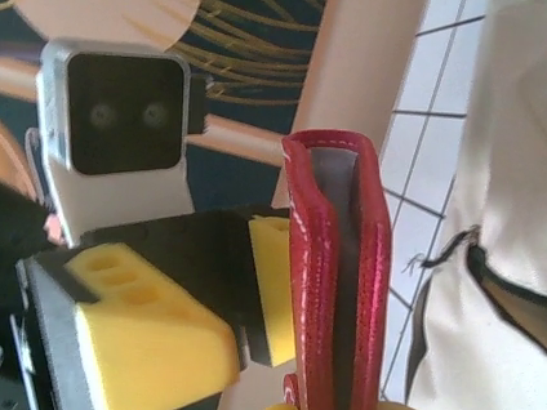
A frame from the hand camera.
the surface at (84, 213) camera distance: 7.4 in
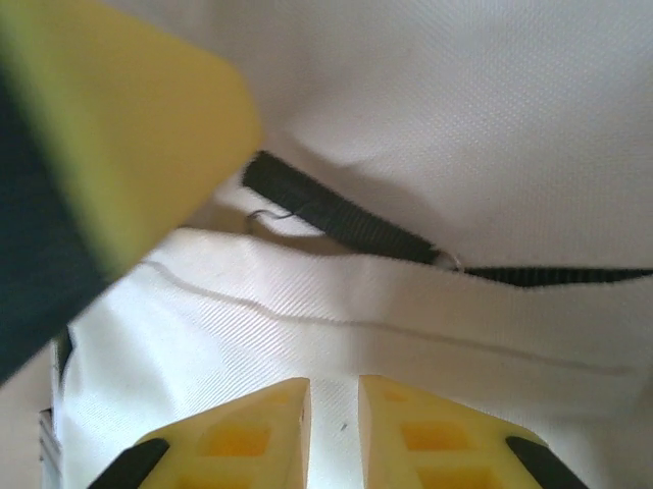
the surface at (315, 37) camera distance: 3.8 in
